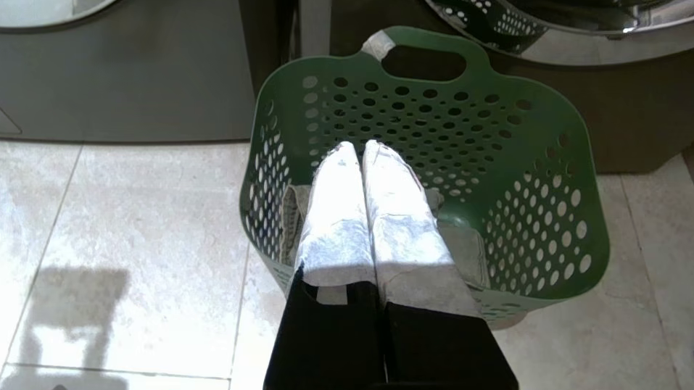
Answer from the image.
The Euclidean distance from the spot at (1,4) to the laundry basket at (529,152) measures 69.2 centimeters.
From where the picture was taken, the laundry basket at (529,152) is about 65.1 centimeters away.
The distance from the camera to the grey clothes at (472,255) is 75.6 centimeters.
